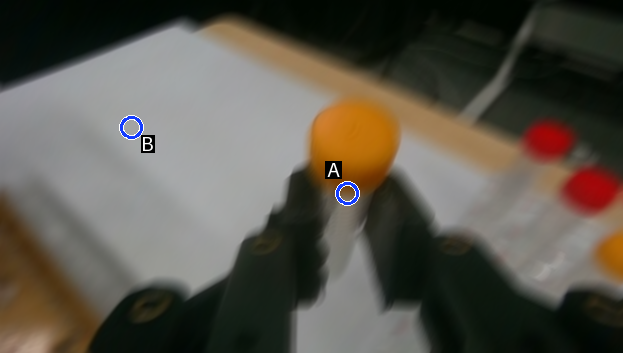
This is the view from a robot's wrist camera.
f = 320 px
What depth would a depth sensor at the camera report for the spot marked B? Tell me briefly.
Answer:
Roughly 14 in from the viewpoint.
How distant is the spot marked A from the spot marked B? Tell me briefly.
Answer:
Around 15 in.
